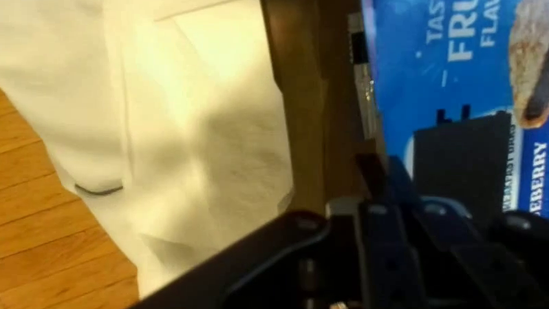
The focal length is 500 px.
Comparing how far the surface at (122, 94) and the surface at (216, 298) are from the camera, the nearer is the surface at (216, 298).
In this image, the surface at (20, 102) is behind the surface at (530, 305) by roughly 0.12m.
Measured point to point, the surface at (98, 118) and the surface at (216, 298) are 0.13m apart.
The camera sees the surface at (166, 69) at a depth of 0.20m.
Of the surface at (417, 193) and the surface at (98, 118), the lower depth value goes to the surface at (417, 193).
